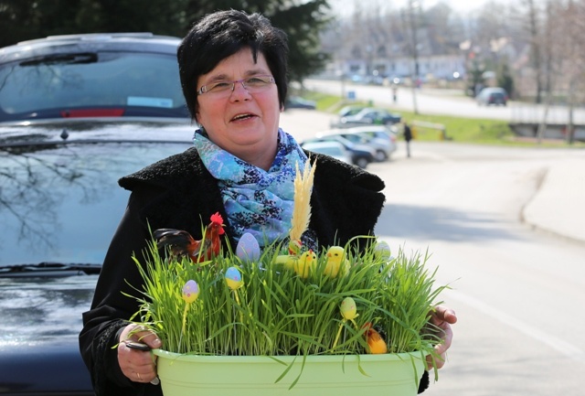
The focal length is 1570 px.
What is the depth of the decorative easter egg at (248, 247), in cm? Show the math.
Endpoints: (248, 232), (248, 261)
Real span ~ 6.1 cm
Apparent span = 261 - 232 = 29 px
Depth = focal length * real span / apparent span = 1570 * 6.1 / 29 = 330.2 cm
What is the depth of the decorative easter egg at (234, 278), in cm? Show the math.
Endpoints: (234, 266), (234, 290)
Real span ~ 4.7 cm
Apparent span = 290 - 266 = 24 px
Depth = focal length * real span / apparent span = 1570 * 4.7 / 24 = 307.5 cm
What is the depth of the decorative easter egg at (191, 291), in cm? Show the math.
Endpoints: (190, 279), (190, 303)
Real span ~ 4.7 cm
Apparent span = 303 - 279 = 24 px
Depth = focal length * real span / apparent span = 1570 * 4.7 / 24 = 307.5 cm
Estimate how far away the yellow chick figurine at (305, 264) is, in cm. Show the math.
Endpoints: (315, 253), (297, 274)
Real span ~ 5.7 cm
Apparent span = sqrt((315 - 297)**2 + (274 - 253)**2) = 28 px
Depth = focal length * real span / apparent span = 1570 * 5.7 / 28 = 319.6 cm
